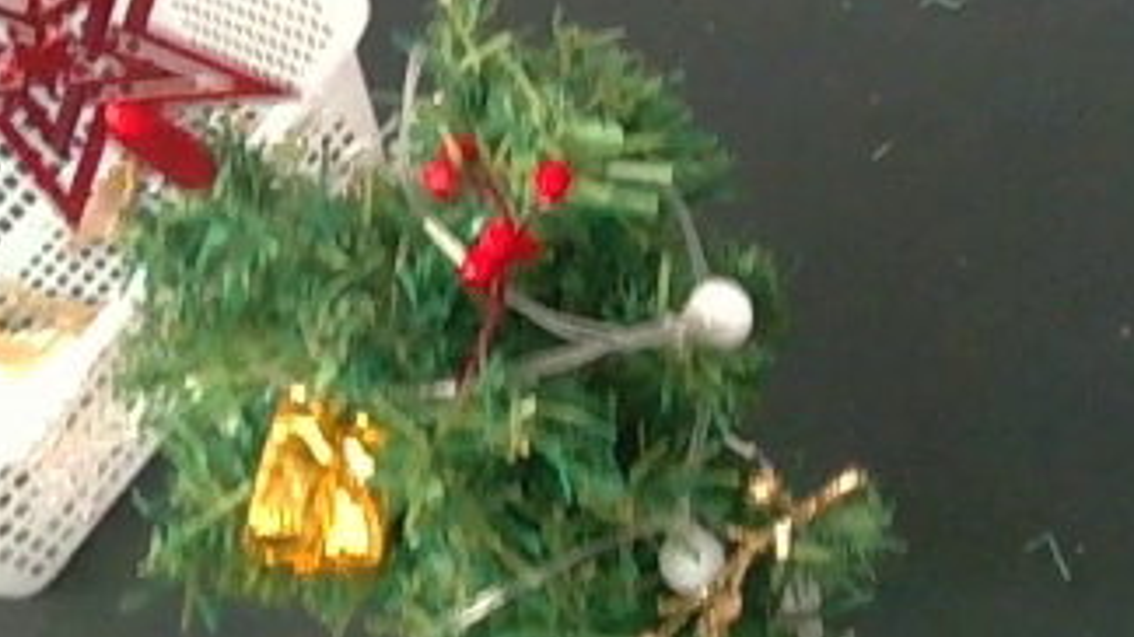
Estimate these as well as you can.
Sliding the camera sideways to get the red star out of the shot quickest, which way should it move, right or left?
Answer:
right
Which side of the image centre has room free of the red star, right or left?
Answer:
right
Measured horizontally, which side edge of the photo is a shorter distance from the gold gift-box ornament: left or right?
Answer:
left
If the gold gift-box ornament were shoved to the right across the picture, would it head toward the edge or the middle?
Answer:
the middle
